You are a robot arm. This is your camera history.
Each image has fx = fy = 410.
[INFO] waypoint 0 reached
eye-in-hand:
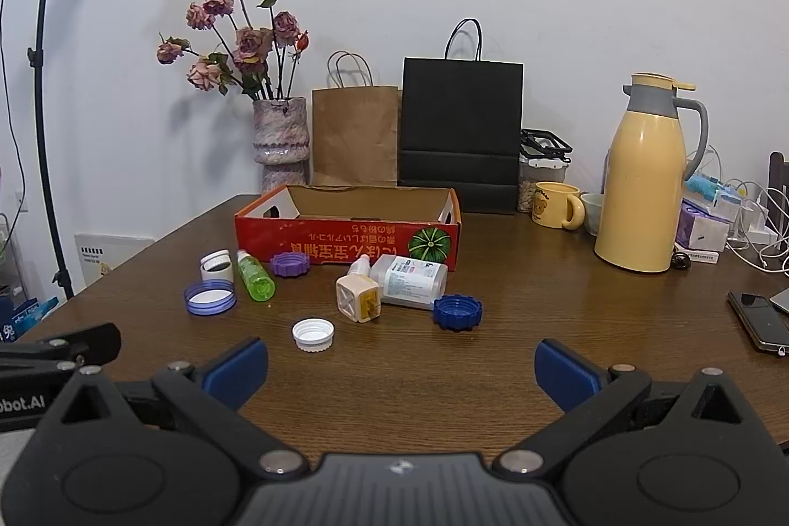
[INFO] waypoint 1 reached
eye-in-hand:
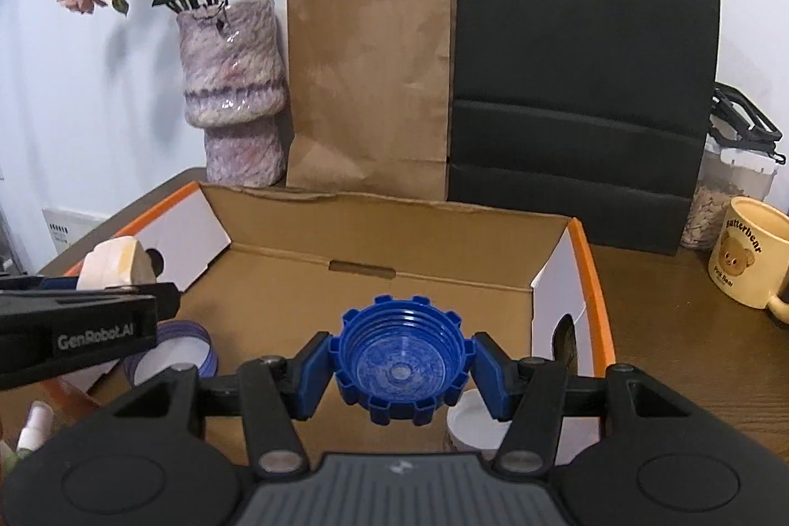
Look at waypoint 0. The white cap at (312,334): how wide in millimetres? I'd put it at 42 millimetres.
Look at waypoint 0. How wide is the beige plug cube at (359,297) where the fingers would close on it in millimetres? 50 millimetres wide.
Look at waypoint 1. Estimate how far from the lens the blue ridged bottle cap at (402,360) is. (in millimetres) About 140 millimetres from the camera.
